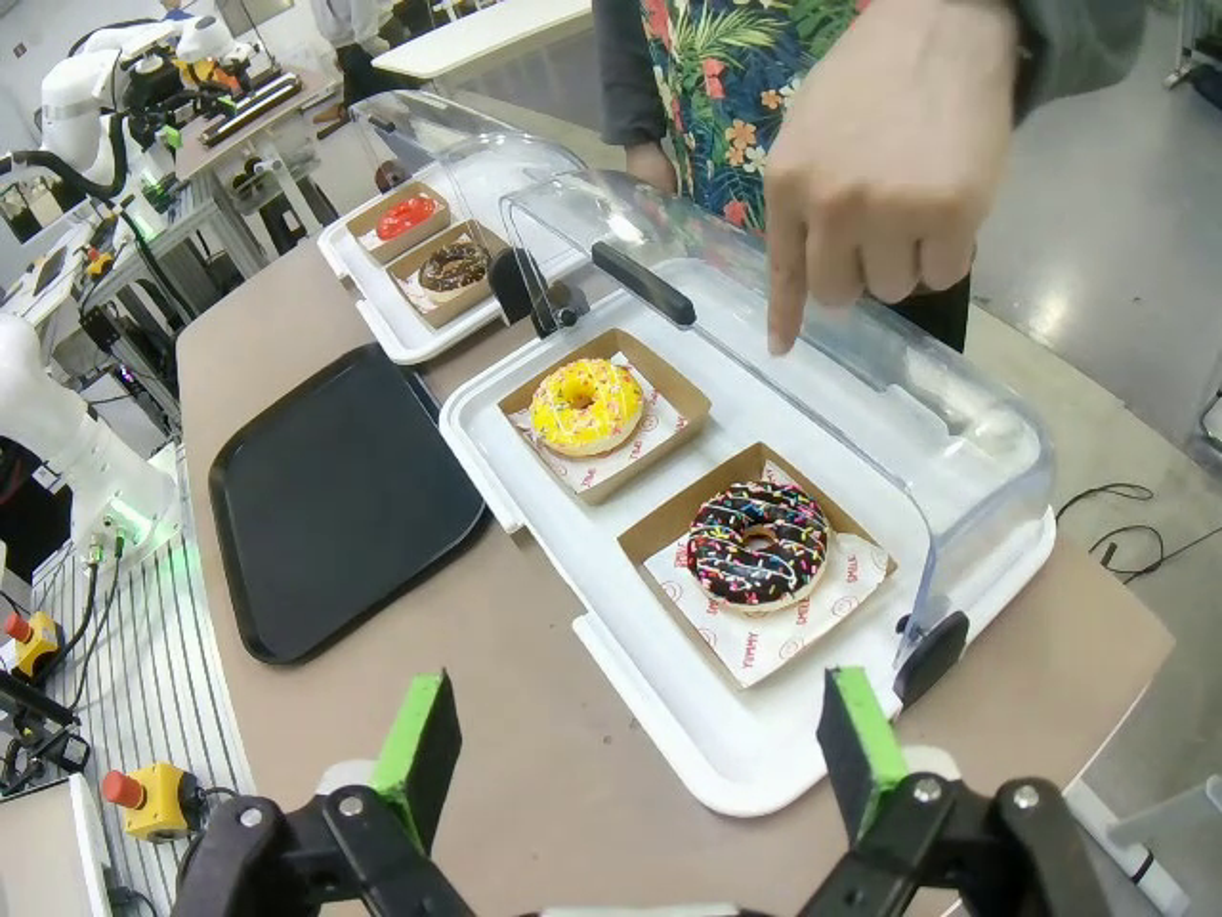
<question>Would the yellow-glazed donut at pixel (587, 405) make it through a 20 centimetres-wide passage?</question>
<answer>Yes</answer>
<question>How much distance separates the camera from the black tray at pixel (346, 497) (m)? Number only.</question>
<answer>0.620</answer>
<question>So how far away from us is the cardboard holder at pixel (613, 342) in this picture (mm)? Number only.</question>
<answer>613</answer>
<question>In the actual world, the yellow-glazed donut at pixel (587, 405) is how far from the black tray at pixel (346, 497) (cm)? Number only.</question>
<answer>24.9</answer>
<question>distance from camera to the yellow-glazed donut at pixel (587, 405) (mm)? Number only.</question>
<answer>570</answer>
